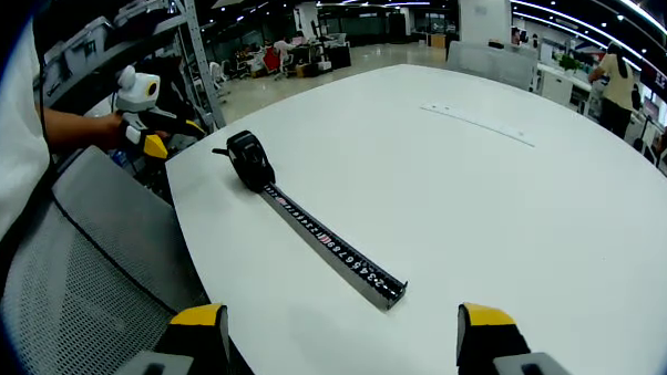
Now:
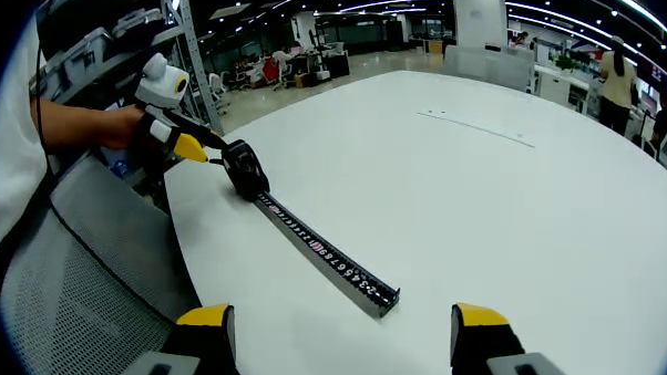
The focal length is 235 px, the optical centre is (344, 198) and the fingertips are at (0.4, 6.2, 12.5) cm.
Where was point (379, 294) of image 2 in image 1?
[386, 287]
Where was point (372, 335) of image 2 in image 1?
[378, 328]
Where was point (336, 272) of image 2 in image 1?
[344, 264]
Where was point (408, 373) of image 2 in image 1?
[414, 365]
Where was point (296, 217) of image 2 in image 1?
[303, 209]
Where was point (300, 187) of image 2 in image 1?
[306, 179]
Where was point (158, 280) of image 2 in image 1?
[163, 271]
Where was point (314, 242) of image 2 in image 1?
[321, 235]
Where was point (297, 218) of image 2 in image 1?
[304, 210]
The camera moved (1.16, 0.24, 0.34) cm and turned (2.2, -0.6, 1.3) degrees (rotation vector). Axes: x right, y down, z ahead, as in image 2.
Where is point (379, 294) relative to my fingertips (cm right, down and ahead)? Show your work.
In image 1: (386, 287)
Lens distortion: too large to triangulate
Estimated depth ≈ 19.2 cm
Right of the camera ≈ 3.0 cm
Down from the camera ≈ 8.4 cm
From the fingertips = (right, down, depth) - fingertips = (3.0, 8.4, 19.2) - (0.4, 6.2, 12.5) = (2.6, 2.2, 6.7) cm
Is that point where the fingertips would close? no
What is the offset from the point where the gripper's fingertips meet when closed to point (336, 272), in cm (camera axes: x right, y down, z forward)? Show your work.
In image 1: (344, 264)
Lens distortion: too large to triangulate
Estimated depth ≈ 22.4 cm
Right of the camera ≈ -0.8 cm
Down from the camera ≈ 7.3 cm
From the fingertips = (right, down, depth) - fingertips = (-0.8, 7.3, 22.4) - (0.4, 6.2, 12.5) = (-1.2, 1.1, 9.9) cm
Is that point where the fingertips would close? no
